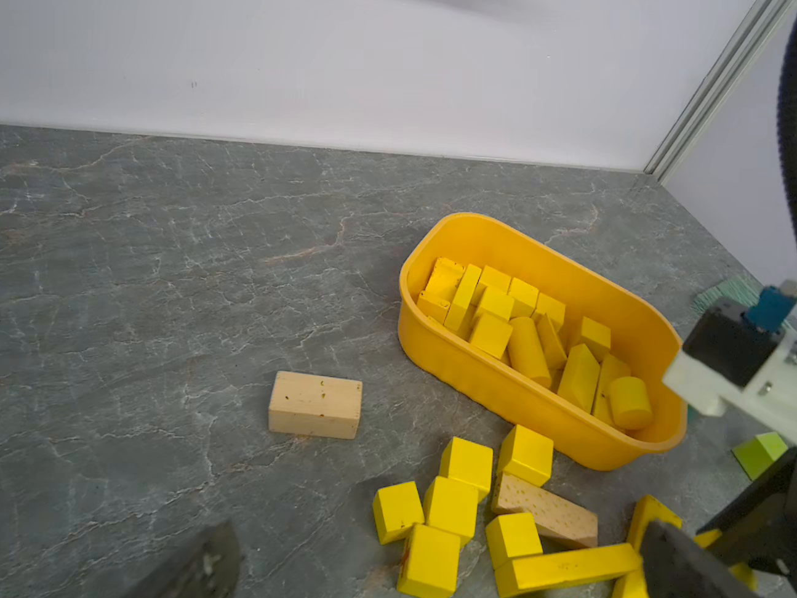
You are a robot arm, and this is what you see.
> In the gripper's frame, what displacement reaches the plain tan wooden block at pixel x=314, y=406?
left: 7.6 cm / down: 8.9 cm / forward: 16.1 cm
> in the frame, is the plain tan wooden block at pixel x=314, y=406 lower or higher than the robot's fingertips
higher
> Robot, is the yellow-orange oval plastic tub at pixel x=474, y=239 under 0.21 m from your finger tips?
no
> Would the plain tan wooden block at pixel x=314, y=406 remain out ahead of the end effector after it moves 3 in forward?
yes
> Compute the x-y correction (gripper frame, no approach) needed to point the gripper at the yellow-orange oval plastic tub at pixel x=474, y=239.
right: 4.7 cm / down: 3.8 cm
